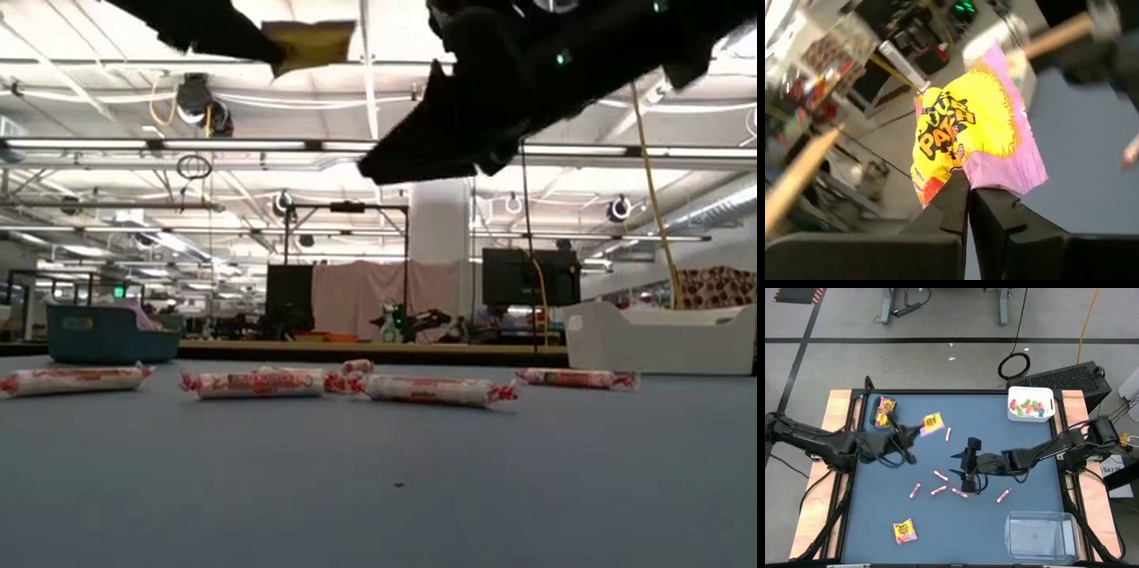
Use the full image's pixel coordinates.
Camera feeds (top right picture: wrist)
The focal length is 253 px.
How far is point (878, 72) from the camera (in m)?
5.344
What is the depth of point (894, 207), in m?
2.425
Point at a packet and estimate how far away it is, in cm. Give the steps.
Location: (973, 133)
Endpoints: (915, 141), (1026, 113)
Span in the image = √((1026 − 915)² + (141 − 113)²) = 114 px
True span ≈ 5.2 cm
Depth = focal length × true span ÷ span in the image = 253 × 5.2 ÷ 114 = 11.5 cm
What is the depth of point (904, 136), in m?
3.405
